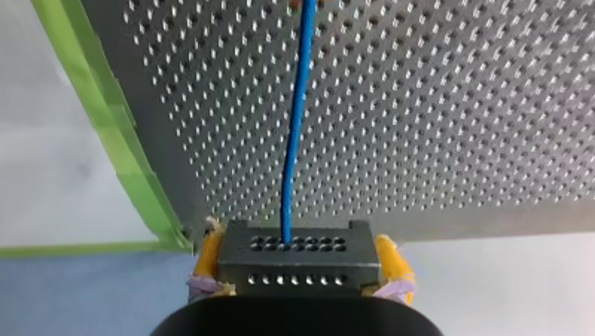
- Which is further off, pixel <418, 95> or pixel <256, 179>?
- Pixel <256, 179>.
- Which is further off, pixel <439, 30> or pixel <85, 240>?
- Pixel <85, 240>.
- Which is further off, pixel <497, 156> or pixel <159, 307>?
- Pixel <159, 307>.
